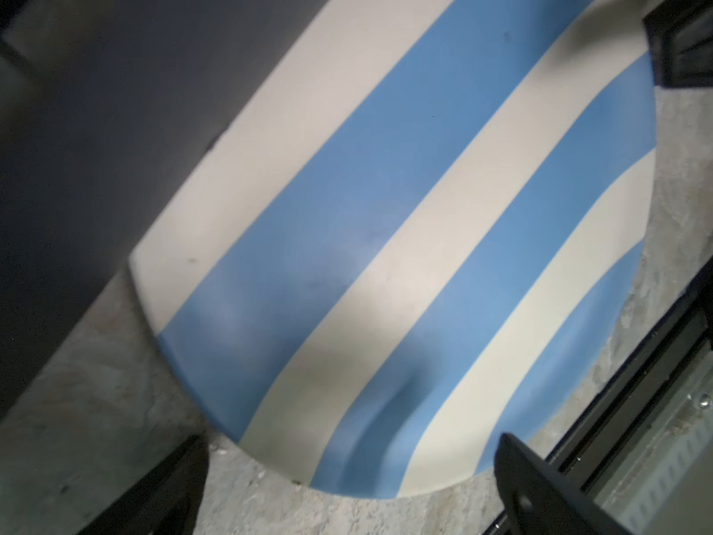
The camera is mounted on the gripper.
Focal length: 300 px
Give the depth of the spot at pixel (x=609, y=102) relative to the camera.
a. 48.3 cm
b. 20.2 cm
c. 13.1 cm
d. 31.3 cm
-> c
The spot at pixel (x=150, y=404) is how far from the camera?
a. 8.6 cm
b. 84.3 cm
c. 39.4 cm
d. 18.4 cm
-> a
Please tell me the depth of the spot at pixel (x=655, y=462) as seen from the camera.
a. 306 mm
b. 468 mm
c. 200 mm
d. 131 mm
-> c
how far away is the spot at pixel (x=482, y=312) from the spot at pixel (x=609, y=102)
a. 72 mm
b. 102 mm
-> b
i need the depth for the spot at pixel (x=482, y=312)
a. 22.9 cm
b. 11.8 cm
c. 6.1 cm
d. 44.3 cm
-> b
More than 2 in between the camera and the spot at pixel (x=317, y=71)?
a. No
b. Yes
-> b
